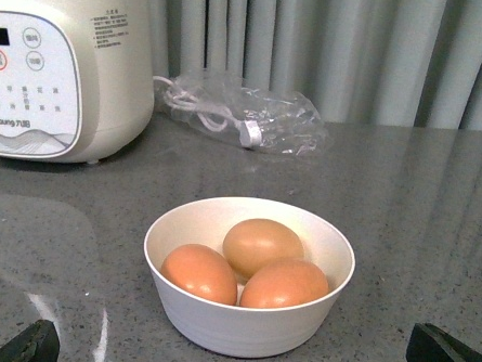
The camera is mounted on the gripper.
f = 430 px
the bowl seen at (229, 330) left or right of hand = Right
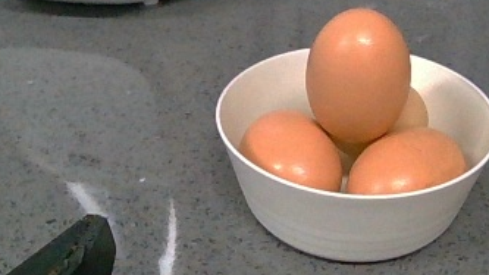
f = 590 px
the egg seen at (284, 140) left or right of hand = Left
